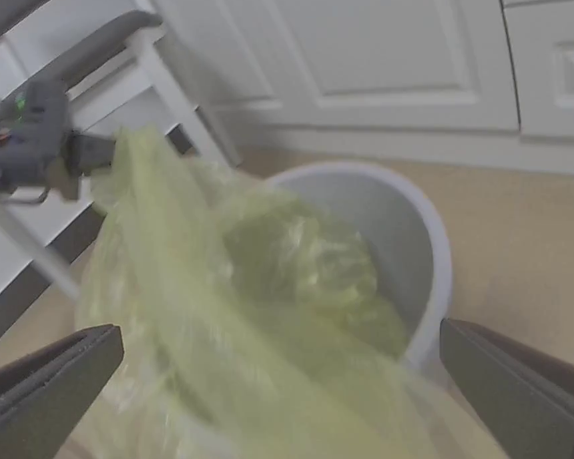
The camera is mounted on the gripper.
Looking through the camera, pixel (331,14) is about 446 millimetres away.
Looking through the camera, pixel (435,142) is about 540 millimetres away.
Looking through the camera, pixel (243,49) is about 622 millimetres away.
Looking through the camera, pixel (82,229) is about 988 millimetres away.
Looking through the camera, pixel (96,49) is about 338 millimetres away.
Looking through the camera, pixel (33,299) is about 922 millimetres away.
